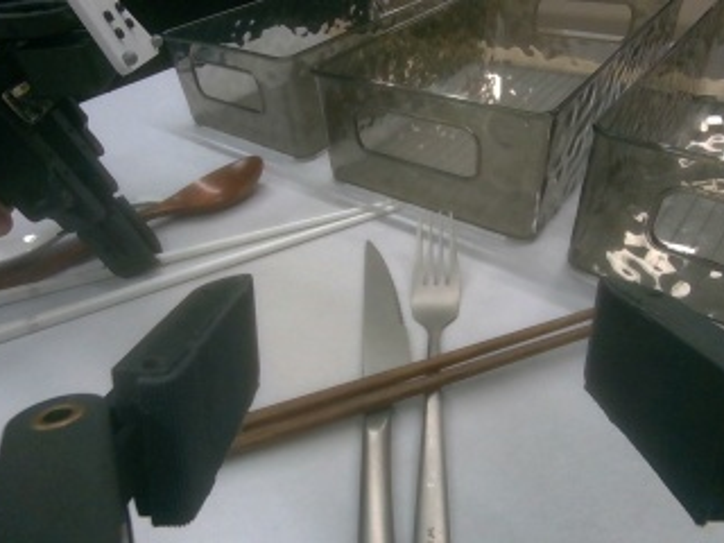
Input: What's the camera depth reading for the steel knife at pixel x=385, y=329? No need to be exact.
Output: Close to 23 cm.
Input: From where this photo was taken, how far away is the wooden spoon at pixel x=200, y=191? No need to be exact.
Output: Roughly 33 cm.
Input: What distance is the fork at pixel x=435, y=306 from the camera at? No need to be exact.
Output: It's 24 cm away.
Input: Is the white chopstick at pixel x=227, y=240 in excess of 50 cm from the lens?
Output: no
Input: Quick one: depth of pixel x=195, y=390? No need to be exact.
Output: The camera is 7 cm from pixel x=195, y=390.
